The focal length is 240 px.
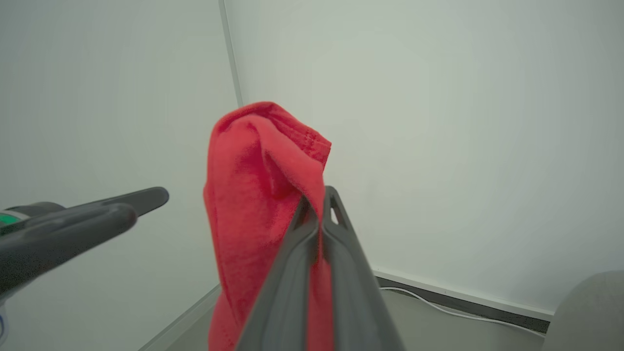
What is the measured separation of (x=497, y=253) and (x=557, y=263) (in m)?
0.106

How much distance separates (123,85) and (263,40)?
1.285 feet

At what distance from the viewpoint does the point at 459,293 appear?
0.603m

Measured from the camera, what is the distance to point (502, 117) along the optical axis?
0.458 metres

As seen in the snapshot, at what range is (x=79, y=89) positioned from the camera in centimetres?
44.4

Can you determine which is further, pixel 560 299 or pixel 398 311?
pixel 398 311

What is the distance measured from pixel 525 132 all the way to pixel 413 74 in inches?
9.53

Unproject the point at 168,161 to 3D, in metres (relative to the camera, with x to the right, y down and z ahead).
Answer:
(-0.348, -0.030, 0.578)

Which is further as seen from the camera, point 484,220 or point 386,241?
point 386,241

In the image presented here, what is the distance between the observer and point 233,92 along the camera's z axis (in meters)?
0.724

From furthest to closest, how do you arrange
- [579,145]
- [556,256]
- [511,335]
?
[511,335] > [556,256] > [579,145]

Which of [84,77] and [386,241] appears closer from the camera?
[84,77]

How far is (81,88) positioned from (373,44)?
2.000 ft

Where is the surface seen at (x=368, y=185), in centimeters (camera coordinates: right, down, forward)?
(15.3, 3.2, 65.9)

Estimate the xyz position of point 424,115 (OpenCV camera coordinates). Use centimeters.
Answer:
(24.8, -13.0, 53.3)

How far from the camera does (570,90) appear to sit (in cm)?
39.3

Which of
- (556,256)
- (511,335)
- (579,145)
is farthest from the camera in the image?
(511,335)

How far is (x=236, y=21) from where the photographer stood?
2.435ft

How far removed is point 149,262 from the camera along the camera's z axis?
545 millimetres

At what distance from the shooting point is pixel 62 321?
421 millimetres

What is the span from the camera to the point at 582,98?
386 millimetres

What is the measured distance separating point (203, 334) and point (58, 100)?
2.090 feet

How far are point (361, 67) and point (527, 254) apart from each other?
55.1 cm
